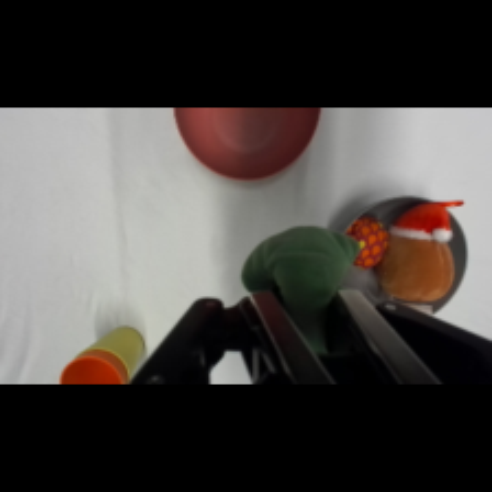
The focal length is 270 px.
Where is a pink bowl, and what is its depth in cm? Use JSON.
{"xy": [249, 143], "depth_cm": 37.3}
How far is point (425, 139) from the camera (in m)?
0.38
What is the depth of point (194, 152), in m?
0.33
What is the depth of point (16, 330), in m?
0.42
